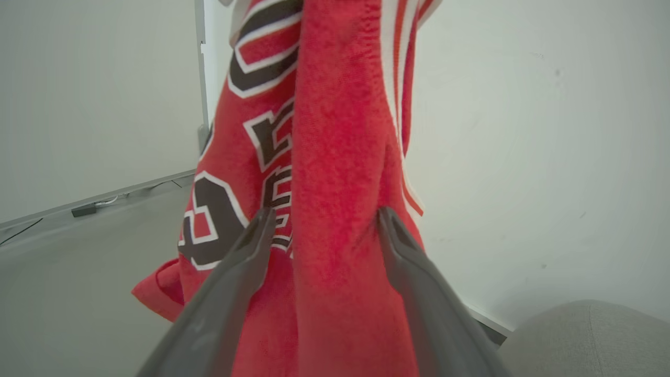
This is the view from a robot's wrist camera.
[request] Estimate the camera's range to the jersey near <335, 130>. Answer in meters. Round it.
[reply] 0.10 m or so.
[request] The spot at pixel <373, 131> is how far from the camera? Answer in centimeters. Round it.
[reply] That's 10 cm.
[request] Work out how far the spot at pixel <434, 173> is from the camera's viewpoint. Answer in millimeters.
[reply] Close to 565 mm.
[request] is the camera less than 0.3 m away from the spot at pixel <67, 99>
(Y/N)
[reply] N
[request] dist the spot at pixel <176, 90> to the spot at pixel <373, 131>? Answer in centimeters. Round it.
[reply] I get 88 cm.
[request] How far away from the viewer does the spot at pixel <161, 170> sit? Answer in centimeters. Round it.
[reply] The camera is 83 cm from the spot at pixel <161, 170>.
